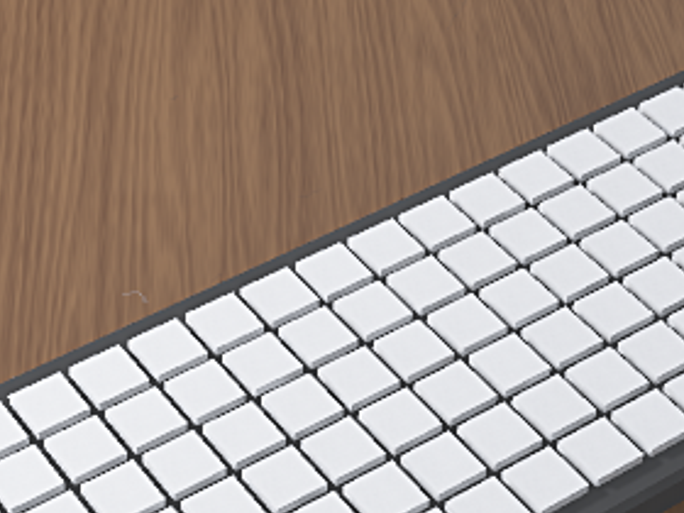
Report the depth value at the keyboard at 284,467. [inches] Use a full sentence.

In this image, the depth of the keyboard at 284,467 is roughly 22.0 inches.

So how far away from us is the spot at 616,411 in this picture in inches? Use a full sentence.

The distance between the lens and the spot at 616,411 is 22.8 inches.

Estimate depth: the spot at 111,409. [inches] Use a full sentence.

The camera's distance to the spot at 111,409 comes out to 22.5 inches.

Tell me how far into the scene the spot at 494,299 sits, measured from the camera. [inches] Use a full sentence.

The distance from the camera to the spot at 494,299 is 24.0 inches.

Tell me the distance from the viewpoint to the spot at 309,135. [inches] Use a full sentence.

The spot at 309,135 lies at roughly 27.0 inches from the camera.

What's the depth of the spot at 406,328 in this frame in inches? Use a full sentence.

Looking through the camera, the spot at 406,328 is about 23.6 inches away.

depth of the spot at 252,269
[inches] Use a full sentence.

Looking through the camera, the spot at 252,269 is about 24.3 inches away.

